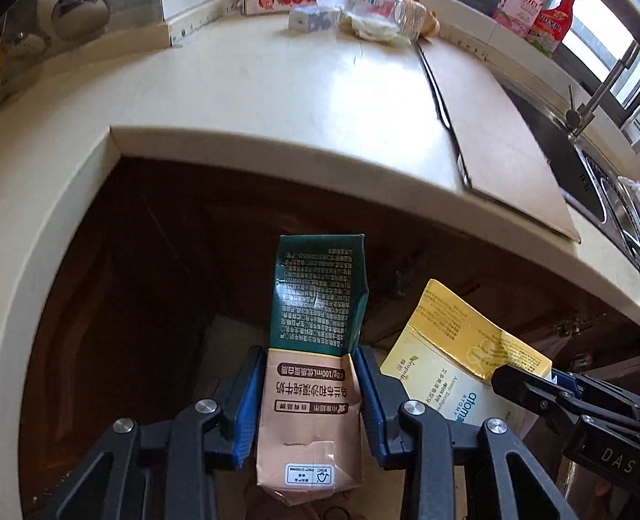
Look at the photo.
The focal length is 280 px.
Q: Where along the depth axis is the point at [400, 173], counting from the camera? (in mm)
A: 196 millimeters.
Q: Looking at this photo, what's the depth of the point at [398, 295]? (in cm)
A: 37.6 centimeters.
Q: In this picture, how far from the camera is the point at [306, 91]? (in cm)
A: 22.6 centimeters.
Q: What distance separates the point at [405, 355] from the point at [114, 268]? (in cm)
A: 31.4 centimeters.
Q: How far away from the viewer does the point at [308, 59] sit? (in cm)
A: 26.1 centimeters.
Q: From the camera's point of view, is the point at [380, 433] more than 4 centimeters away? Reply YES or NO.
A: YES.
